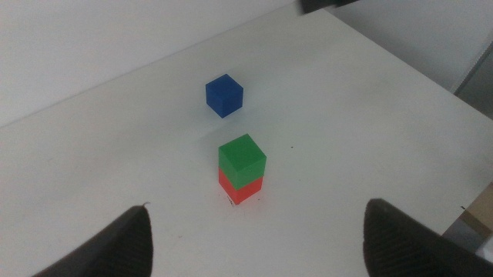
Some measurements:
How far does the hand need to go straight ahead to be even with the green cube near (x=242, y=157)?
About 341 millimetres.

